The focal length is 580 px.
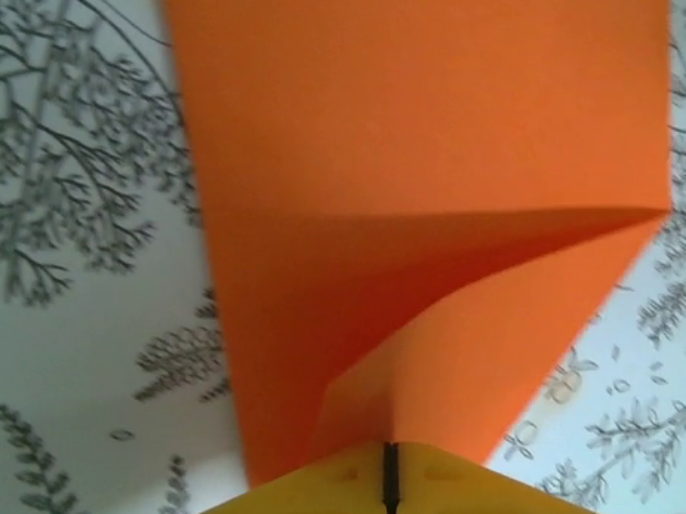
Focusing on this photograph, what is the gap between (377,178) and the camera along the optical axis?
0.104 meters

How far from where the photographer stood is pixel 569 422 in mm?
136

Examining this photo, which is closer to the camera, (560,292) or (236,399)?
(236,399)

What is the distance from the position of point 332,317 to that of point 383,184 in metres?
0.026

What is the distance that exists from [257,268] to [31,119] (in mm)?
39

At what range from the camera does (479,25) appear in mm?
106

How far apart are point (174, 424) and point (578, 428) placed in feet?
0.314

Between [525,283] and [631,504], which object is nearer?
[525,283]

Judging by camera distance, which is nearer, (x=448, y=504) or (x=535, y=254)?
(x=448, y=504)

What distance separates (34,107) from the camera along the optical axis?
8.3cm

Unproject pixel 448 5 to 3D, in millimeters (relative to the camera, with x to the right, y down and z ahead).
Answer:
(19, -46, 104)

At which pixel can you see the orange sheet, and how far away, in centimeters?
[420,125], 10.5 centimeters

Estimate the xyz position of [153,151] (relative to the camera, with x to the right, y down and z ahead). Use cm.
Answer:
(-2.9, -1.6, 9.0)

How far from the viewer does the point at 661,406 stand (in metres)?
0.149

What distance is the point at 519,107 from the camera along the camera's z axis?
4.44 inches

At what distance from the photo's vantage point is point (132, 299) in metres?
0.093

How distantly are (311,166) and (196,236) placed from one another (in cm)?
2.2

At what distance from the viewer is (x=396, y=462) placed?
0.081 m
